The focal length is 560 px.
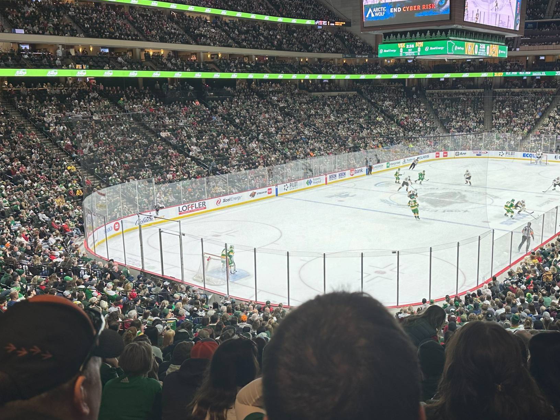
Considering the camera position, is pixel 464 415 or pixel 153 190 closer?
pixel 464 415

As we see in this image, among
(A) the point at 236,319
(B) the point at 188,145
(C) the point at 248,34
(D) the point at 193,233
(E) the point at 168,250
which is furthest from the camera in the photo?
(C) the point at 248,34

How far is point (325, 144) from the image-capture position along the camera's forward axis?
40674 millimetres

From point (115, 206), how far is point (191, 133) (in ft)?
51.1

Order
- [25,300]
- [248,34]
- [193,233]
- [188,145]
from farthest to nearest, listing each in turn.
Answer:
[248,34] → [188,145] → [193,233] → [25,300]

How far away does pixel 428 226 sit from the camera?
23397 millimetres

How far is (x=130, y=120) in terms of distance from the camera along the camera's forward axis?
30752 millimetres

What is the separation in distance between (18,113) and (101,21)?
10132 millimetres

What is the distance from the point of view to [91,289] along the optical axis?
516 inches

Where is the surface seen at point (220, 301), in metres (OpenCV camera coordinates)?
(-1.57, 2.41, 15.03)

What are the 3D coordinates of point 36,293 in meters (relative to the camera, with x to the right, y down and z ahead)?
(-5.17, 1.77, 12.35)

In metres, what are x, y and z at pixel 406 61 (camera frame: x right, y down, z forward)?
(13.63, -16.07, 58.90)

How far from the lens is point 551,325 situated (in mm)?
8076

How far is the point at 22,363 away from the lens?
5.45 feet

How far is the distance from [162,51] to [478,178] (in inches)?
1162

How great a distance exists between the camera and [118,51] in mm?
42820

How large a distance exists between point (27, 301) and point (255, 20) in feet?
174

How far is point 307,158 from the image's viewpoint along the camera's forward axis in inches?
1449

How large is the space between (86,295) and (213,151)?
926 inches

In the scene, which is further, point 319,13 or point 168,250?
point 319,13

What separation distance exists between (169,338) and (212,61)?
1622 inches

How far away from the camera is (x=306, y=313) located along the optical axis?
1.39m
